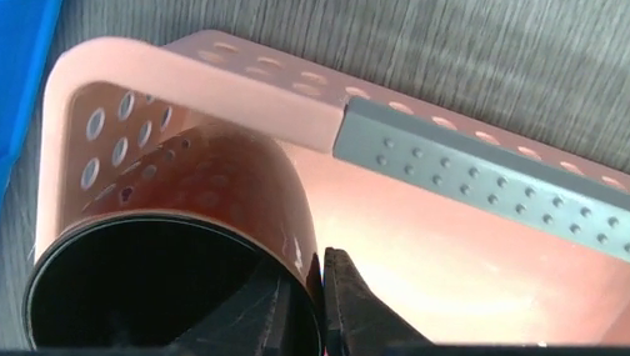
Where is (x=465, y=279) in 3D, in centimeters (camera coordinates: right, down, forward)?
(6.2, 4.2, 22.2)

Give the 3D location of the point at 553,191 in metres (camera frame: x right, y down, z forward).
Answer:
(0.050, 0.003, 0.112)

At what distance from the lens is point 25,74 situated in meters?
0.182

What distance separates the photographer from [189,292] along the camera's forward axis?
15.2 cm

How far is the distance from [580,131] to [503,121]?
0.027 meters

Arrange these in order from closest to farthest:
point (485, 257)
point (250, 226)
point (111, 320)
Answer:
1. point (250, 226)
2. point (111, 320)
3. point (485, 257)

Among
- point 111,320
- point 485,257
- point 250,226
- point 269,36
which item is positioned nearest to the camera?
point 250,226

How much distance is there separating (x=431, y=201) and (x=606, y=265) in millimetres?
74

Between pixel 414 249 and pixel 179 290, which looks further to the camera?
pixel 414 249

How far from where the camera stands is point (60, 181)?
0.131 meters

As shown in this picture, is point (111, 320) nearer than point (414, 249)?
Yes

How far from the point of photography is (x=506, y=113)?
19.1cm

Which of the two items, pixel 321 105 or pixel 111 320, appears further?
pixel 111 320

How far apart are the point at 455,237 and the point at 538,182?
0.344 ft

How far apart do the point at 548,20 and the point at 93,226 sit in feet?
0.496

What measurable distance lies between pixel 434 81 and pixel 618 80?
61 millimetres

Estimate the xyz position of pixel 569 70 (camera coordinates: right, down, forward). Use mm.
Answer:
(85, -36, 181)

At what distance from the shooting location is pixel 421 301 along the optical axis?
23.0cm

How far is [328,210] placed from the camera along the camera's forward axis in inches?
8.55

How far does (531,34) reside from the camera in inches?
7.02

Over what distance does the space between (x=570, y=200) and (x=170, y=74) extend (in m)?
0.088

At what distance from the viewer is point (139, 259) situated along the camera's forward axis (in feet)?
0.479

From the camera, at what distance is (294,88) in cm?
12.3
